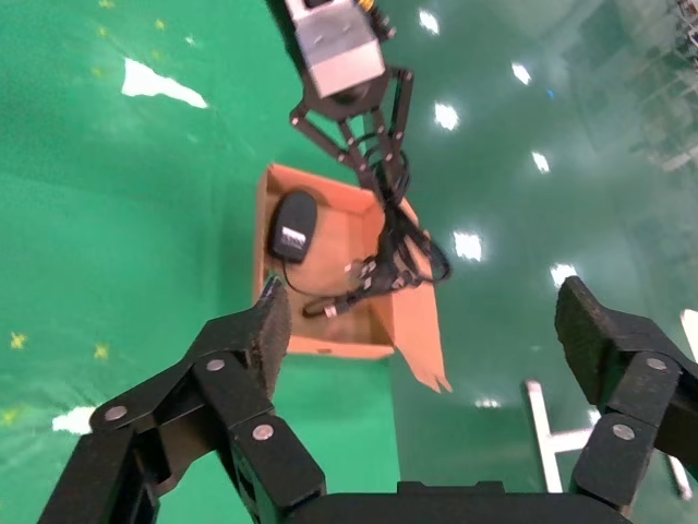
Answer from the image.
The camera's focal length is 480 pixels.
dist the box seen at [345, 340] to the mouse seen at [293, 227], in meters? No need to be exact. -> roughly 0.17 m
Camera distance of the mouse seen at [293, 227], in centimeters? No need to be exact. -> The camera is 65 cm from the mouse seen at [293, 227].
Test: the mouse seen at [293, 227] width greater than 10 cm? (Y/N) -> N.
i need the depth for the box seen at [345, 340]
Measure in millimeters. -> Close to 669 mm.
